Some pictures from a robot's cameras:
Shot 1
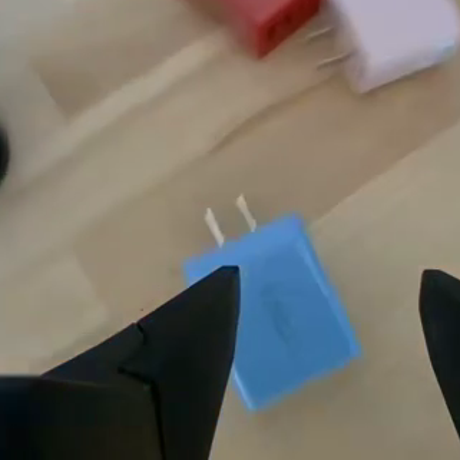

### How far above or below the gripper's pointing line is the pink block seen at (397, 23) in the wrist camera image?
A correction of 6 cm up.

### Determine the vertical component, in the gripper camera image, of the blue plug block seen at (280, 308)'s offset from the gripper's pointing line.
Nudge it 3 cm down.

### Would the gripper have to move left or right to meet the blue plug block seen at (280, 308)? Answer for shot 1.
The answer is left.

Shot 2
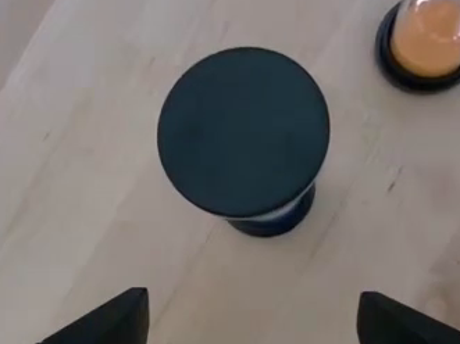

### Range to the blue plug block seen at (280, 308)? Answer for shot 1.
Maybe 16 cm.

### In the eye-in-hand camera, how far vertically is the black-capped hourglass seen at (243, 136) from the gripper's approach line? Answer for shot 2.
A correction of 4 cm up.

